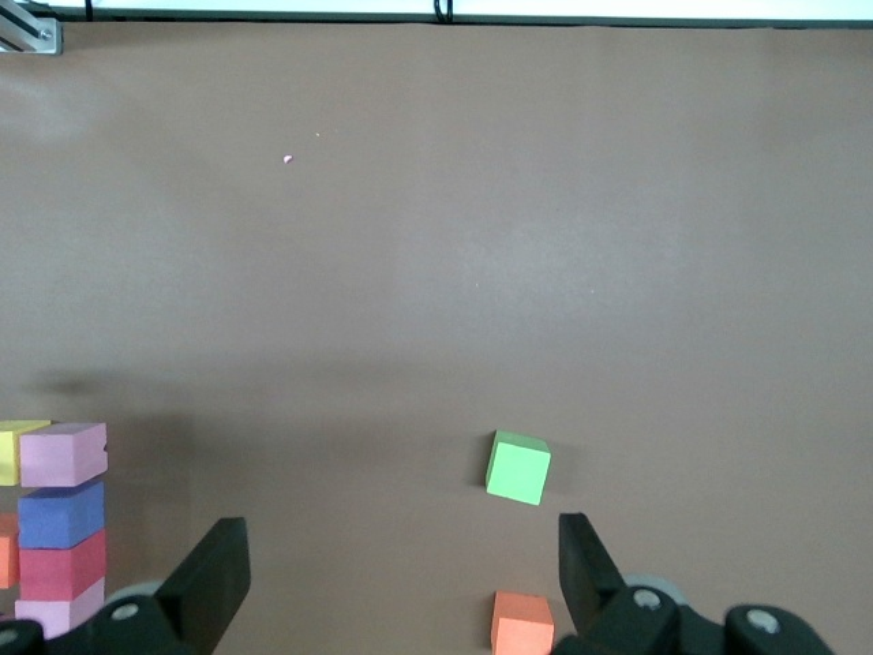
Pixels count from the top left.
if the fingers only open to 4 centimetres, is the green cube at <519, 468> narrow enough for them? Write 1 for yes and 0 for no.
0

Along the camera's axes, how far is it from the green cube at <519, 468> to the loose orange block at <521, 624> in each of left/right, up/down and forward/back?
right by 0.5 centimetres, down by 18.0 centimetres, forward by 0.9 centimetres

